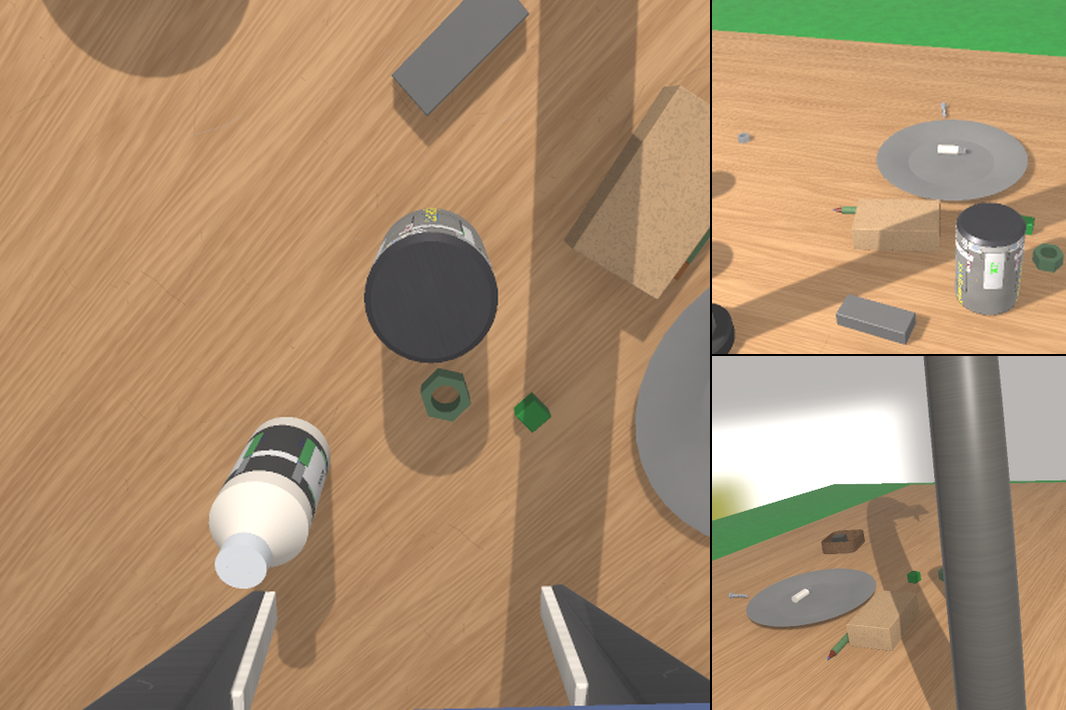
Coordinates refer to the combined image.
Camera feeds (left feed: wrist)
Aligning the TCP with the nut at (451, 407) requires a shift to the right.
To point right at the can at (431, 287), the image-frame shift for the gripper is up.
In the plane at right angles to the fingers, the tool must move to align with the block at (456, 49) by 3 centimeters to the right and 16 centimeters up.
